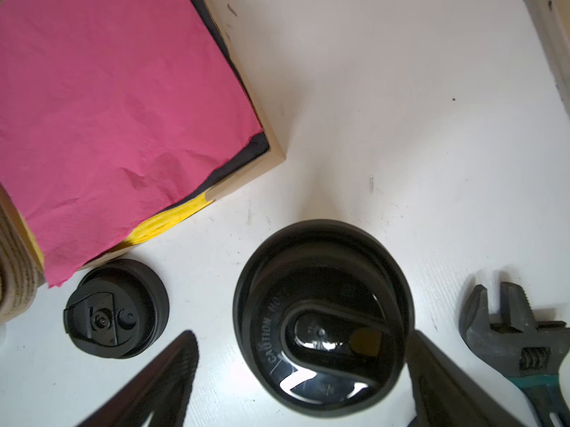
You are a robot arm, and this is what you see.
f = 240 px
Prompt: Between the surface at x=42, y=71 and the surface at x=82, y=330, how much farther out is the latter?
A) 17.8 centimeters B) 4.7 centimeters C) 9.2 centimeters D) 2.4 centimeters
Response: B)

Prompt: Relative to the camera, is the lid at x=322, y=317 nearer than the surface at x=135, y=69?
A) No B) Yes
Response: B)

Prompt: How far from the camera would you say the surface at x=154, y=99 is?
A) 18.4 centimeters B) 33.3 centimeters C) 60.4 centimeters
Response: A)

